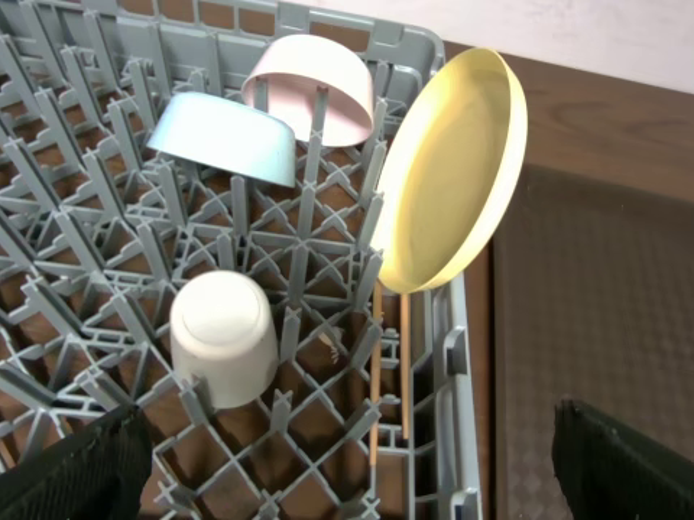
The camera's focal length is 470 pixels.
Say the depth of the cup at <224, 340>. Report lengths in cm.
26.3 cm.
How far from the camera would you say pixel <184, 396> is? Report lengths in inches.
10.5 in.
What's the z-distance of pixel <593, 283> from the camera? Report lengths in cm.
46.0 cm.
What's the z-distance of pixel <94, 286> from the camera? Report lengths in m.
0.369 m.
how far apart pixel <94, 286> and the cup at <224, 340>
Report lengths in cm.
17.0 cm.
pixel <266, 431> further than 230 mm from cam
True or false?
True.
